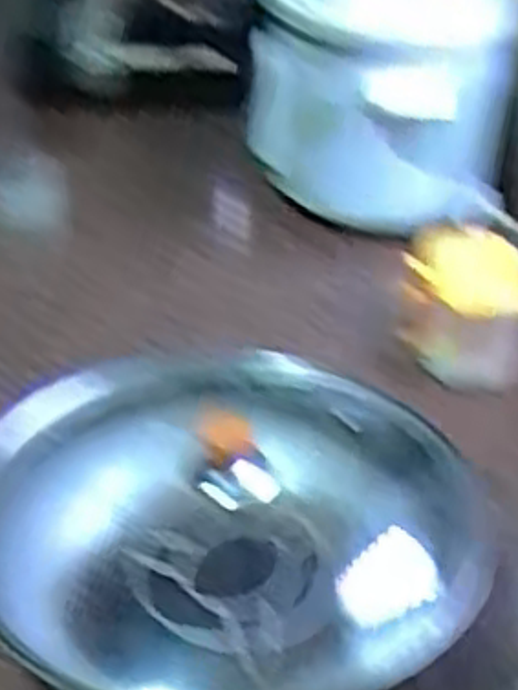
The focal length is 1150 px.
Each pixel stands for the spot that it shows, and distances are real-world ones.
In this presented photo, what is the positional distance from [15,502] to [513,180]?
0.556m

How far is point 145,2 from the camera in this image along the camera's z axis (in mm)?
1451

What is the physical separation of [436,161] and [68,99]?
1.743 feet

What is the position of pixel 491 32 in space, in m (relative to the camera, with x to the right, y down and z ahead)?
(0.212, -0.283, 1.073)

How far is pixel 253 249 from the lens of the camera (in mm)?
1255

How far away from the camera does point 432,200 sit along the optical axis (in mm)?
1169

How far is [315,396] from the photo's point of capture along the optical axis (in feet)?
2.806

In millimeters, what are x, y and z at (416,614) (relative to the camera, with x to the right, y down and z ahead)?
(107, 184, 771)

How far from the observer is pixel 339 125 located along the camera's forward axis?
114.4 cm

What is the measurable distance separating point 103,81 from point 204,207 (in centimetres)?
19.3

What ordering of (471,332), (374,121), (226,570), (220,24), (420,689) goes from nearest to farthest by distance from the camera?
(420,689) < (226,570) < (471,332) < (374,121) < (220,24)

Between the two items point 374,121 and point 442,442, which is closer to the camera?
point 442,442

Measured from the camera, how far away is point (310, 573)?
80.0cm

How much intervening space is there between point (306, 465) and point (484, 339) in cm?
21.0

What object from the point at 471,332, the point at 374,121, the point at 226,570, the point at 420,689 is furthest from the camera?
the point at 374,121

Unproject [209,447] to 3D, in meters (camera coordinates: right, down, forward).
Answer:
(-0.031, 0.064, 0.717)

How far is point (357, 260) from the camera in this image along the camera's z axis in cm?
112.5

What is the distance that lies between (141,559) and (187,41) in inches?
30.35

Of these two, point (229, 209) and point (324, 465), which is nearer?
point (324, 465)

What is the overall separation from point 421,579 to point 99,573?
223mm

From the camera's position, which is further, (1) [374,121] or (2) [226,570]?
(1) [374,121]

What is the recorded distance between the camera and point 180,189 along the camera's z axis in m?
1.432

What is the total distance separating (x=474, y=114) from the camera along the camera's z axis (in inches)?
43.18
